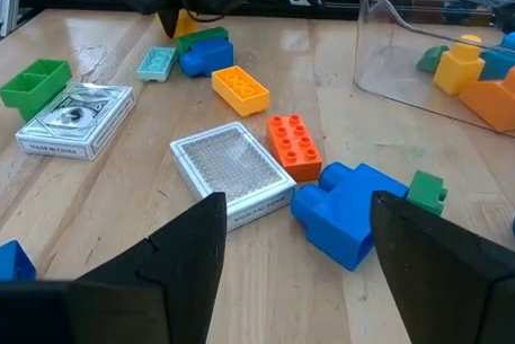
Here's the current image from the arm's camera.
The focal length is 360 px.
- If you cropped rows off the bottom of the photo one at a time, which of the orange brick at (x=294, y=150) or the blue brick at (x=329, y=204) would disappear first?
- The blue brick
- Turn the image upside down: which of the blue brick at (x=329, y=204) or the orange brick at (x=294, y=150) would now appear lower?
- The orange brick
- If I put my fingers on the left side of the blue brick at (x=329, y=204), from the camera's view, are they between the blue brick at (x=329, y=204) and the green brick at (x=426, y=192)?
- No
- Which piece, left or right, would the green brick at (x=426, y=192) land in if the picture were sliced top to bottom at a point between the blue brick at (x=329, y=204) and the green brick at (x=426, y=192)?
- Right
